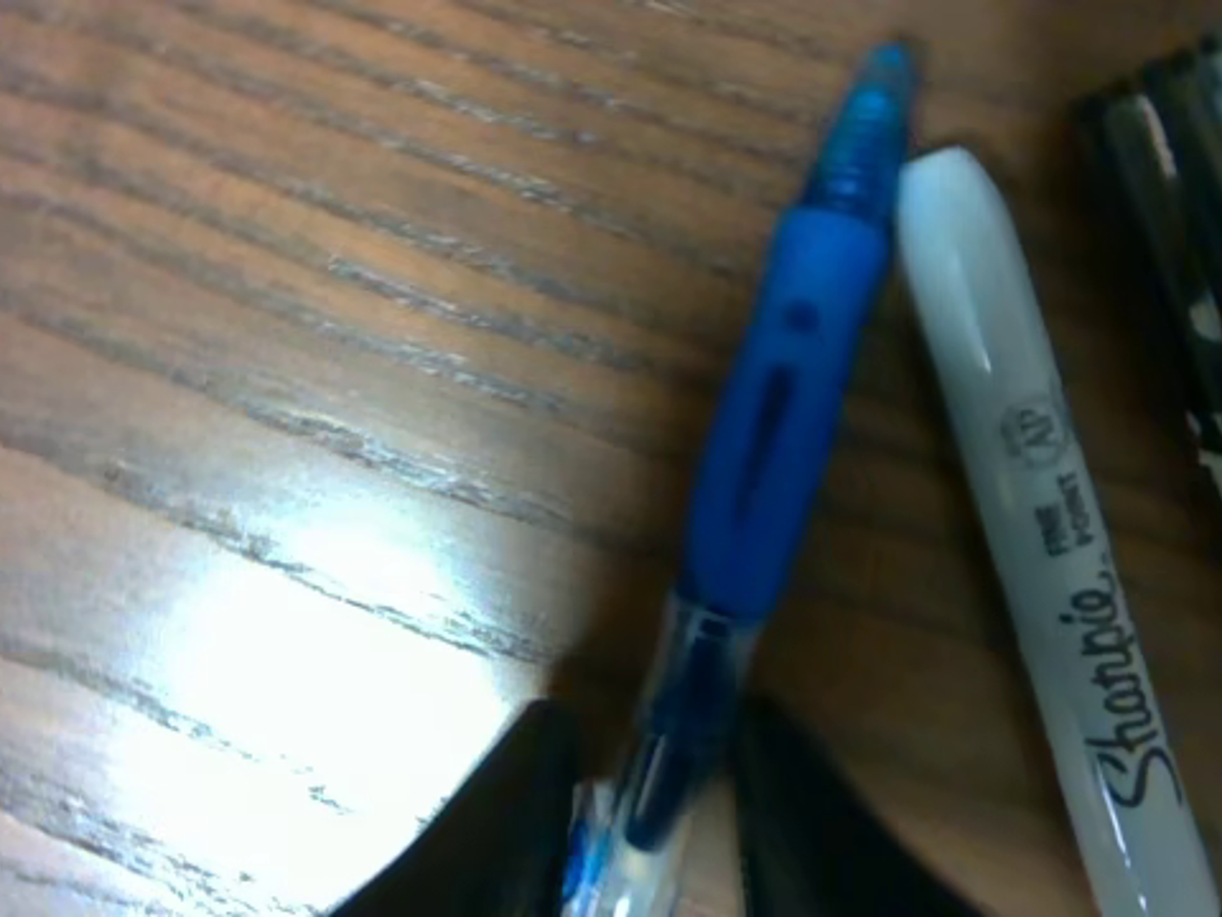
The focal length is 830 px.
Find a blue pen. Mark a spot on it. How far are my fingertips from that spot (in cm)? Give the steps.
Where the fingertips would meet: pixel (645, 758), depth ≈ 9.5 cm
Blue pen: pixel (765, 459), depth ≈ 8.6 cm
Forward = object depth − fingertip depth = 8.6 − 9.5 = -0.9 cm
Right of the fingertips ≈ 1.2 cm
Down from the fingertips ≈ -3.4 cm
Total distance = √(forward² + right² + down²) = √((-0.9)² + 1.2² + (-3.4)²) = 3.7 cm
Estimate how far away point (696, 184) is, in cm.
8.8
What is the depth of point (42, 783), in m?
0.10
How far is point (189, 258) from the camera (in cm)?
9.1
